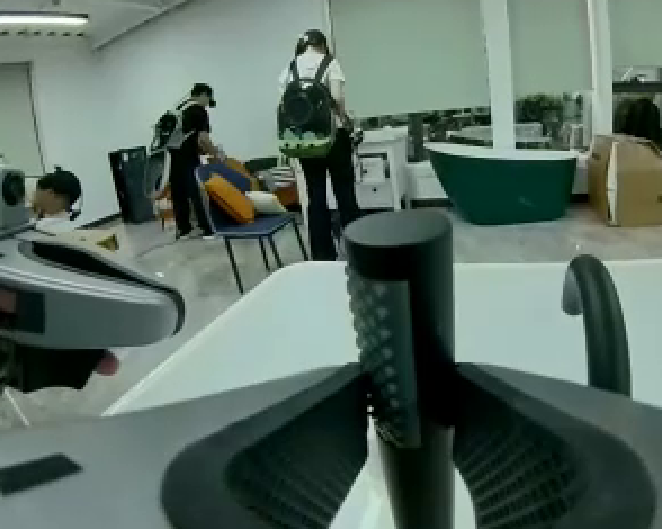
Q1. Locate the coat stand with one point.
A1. Not in this picture

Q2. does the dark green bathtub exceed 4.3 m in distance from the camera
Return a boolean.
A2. False

